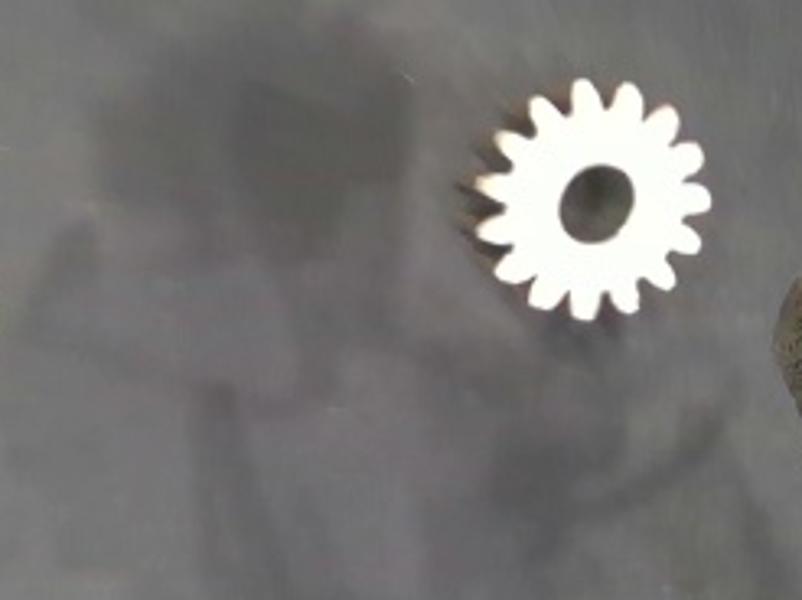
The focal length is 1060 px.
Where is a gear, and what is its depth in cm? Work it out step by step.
Pixel: (591, 138)
Edges: (593, 86), (593, 317)
Span in the image = 317 - 86 = 231 px
Real span ≈ 4.3 cm
Distance = focal length * real span / span in the image = 1060 * 4.3 / 231 = 19.7 cm
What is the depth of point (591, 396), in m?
0.228
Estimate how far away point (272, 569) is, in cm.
23.2
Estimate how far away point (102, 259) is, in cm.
21.3
